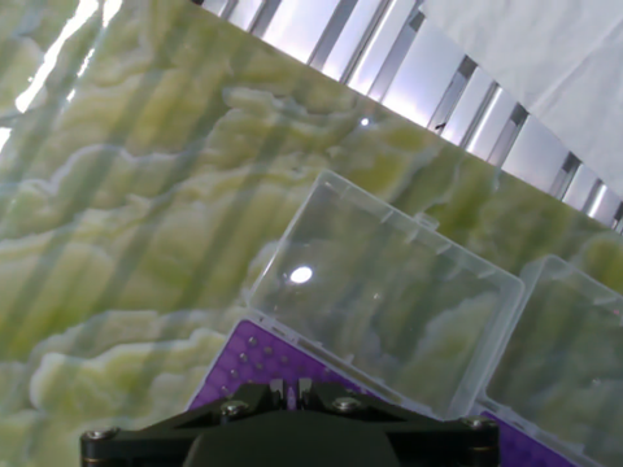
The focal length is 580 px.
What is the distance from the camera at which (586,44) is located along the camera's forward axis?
341mm

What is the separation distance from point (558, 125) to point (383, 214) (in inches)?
4.45

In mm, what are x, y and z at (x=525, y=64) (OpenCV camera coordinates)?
(122, -97, 339)

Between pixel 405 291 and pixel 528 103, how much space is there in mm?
129

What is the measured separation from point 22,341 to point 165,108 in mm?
149

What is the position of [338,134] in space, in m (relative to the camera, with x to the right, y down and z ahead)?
(0.015, -0.056, 0.331)

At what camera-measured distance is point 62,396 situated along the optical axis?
315 mm

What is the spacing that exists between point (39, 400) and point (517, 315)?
0.865ft

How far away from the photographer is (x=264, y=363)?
0.914 ft

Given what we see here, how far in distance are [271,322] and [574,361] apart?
16.8cm

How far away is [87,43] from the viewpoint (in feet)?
1.079

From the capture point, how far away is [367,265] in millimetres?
326

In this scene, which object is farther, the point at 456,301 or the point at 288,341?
the point at 456,301

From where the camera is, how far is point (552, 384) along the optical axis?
0.326 meters

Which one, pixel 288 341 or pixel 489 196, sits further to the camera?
pixel 489 196

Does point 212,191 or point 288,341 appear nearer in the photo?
point 288,341

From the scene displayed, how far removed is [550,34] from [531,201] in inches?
3.85

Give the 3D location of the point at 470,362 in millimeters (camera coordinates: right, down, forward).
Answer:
(87, 71, 325)

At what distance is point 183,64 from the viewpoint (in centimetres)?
33.0

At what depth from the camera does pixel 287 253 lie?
32.5 centimetres

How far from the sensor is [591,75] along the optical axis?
0.340m
